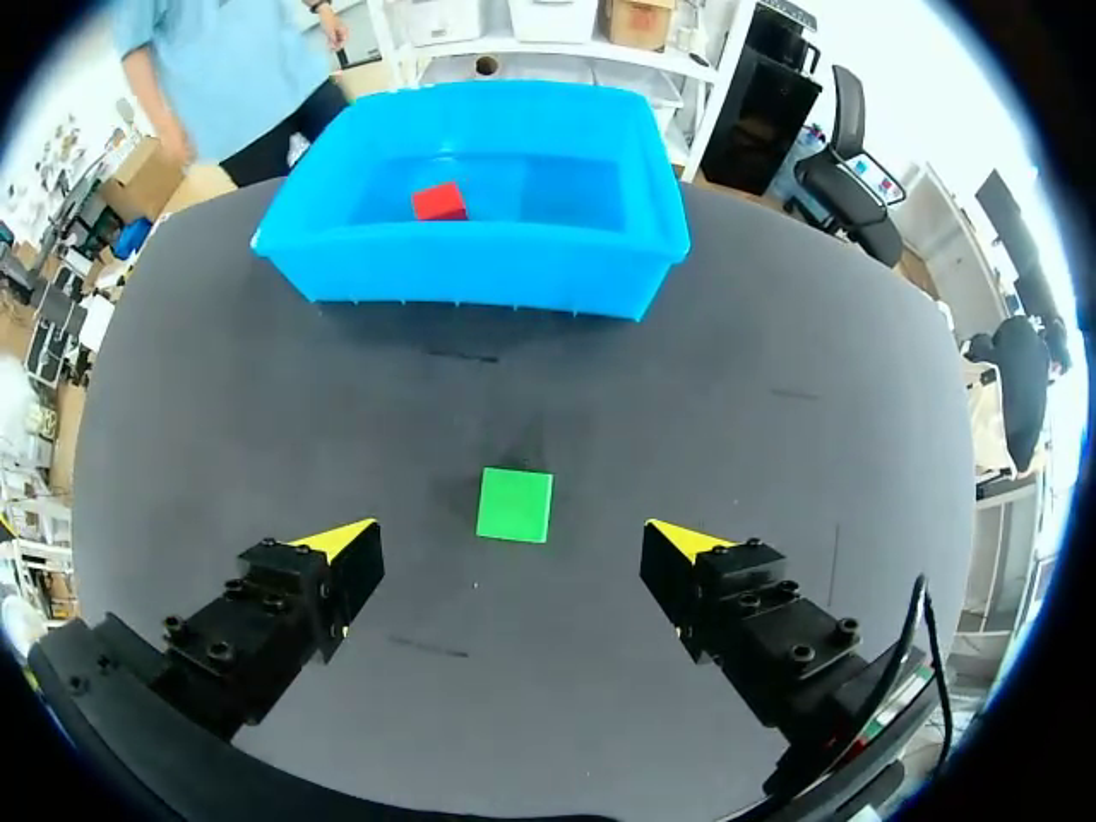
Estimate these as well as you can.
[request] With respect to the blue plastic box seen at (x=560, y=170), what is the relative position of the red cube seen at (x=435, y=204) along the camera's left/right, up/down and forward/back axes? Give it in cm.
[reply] left 8.0 cm / down 5.8 cm / back 4.6 cm
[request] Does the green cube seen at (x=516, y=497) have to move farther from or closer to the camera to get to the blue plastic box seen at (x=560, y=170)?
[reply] farther
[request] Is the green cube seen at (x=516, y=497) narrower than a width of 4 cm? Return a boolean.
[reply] true
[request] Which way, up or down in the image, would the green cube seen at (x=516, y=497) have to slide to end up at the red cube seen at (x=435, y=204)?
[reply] up
